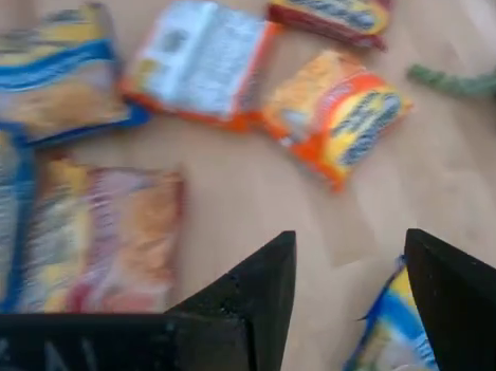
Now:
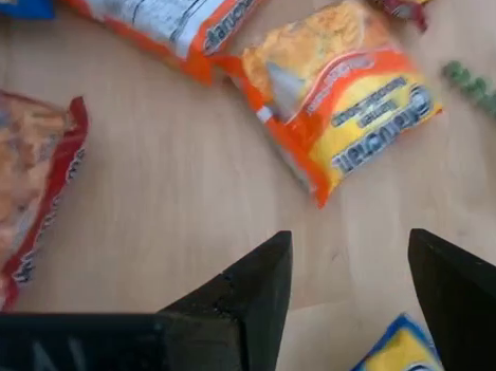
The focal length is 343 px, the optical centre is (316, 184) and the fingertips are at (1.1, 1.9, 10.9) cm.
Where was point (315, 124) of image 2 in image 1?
[320, 140]
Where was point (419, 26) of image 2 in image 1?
[380, 49]
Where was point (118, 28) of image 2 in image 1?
[185, 114]
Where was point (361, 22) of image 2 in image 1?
[337, 62]
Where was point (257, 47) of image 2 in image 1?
[270, 100]
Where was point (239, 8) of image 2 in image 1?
[253, 78]
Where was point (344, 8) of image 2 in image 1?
[322, 57]
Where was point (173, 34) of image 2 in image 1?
[218, 108]
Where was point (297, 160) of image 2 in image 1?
[316, 167]
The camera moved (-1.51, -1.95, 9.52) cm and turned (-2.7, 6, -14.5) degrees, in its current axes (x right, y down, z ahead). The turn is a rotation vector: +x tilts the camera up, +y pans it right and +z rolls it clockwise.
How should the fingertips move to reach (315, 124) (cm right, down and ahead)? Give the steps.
Same point in image 1: (320, 140)
Lens distortion: small, but the shift is too small to rely on once the turn is undone
Estimated depth ≈ 20.5 cm
Right of the camera = (x - centre x) * depth / focal length = (315 - 316) * 20.5 / 343 = -0.1 cm
Down from the camera = (y - centre y) * depth / focal length = (124 - 184) * 20.5 / 343 = -3.6 cm
From the fingertips = (right, down, depth) - fingertips = (-0.1, -3.6, 20.5) - (1.1, 1.9, 10.9) = (-1.2, -5.5, 9.6) cm
Between the fingers? no
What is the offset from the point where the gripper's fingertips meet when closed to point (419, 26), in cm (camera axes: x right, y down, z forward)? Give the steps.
Same point in image 1: (380, 49)
Lens distortion: small
Without the rotation = (380, 49) rotated by (2.7, -6, 14.5) degrees = (378, 49)
Parallax in x = 378 - 419 = -41 px
Pixels from centre = 378 - 316 = 62 px
Depth = (focal length * move right - pixels from centre * move ahead) / parallax = (343 * (-1.51) - 62 * 9.52) / (-41) = (-517.93 - 590.24) / (-41) = -1108.17 / (-41) = 27.0 cm
Right of the camera = (x - centre x) * depth / focal length = (419 - 316) * 27.0 / 343 = 8.1 cm
Down from the camera = (y - centre y) * depth / focal length = (26 - 184) * 27.0 / 343 = -12.4 cm
From the fingertips = (right, down, depth) - fingertips = (8.1, -12.4, 27.0) - (1.1, 1.9, 10.9) = (7.0, -14.3, 16.1) cm
Between the fingers? no
